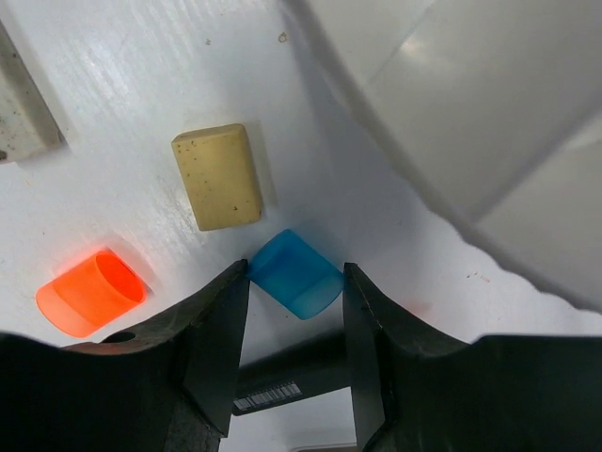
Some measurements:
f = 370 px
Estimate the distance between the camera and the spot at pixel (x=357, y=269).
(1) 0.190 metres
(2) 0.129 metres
2
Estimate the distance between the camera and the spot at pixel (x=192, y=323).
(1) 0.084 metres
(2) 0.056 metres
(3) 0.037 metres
1
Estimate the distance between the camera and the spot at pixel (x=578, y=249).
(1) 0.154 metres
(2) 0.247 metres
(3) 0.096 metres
1
